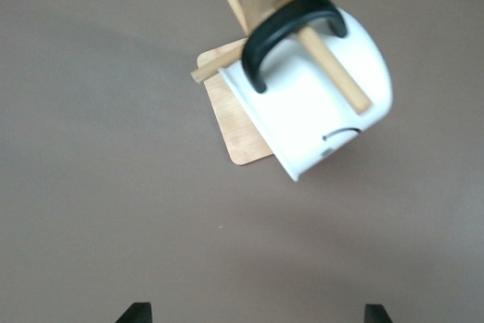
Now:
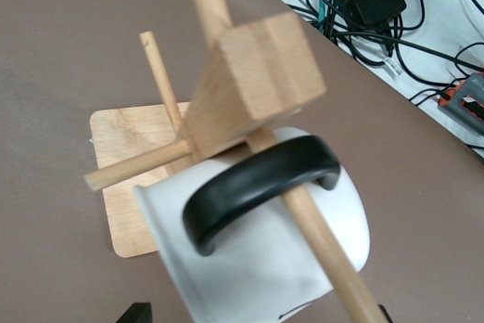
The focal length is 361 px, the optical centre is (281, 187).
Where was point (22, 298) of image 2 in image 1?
[177, 201]
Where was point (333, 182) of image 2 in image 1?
[341, 27]
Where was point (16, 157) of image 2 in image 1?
[154, 101]
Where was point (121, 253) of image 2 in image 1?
[236, 162]
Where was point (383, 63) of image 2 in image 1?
out of view
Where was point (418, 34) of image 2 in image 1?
out of view
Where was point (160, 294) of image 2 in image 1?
[271, 192]
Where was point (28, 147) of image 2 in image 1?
[160, 92]
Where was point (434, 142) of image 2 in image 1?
out of view
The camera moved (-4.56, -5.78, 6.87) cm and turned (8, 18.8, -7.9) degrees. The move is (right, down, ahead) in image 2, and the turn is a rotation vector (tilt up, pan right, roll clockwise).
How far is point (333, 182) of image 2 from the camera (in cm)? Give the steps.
Same point in image 1: (341, 27)
Lens distortion: small
Corrected for the turn = (341, 27) rotated by (-8, -18.8, 7.9) degrees = (239, 87)
Parallax in y = 87 - 182 = -95 px
Pixels from centre = 87 - 187 = -100 px
Depth = (focal length * move down - pixels from centre * move ahead) / parallax = (361 * (-5.78) - (-100) * 6.87) / (-95) = (-2086.58 - (-687)) / (-95) = -1399.58 / (-95) = 14.7 cm
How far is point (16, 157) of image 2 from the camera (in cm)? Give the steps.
Same point in image 1: (154, 101)
Lens distortion: small
Corrected for the turn = (154, 101) rotated by (-8, -18.8, 7.9) degrees = (17, 114)
Parallax in y = 114 - 157 = -43 px
Pixels from centre = 114 - 187 = -73 px
Depth = (focal length * move down - pixels from centre * move ahead) / parallax = (361 * (-5.78) - (-73) * 6.87) / (-43) = (-2086.58 - (-501.51)) / (-43) = -1585.07 / (-43) = 36.9 cm
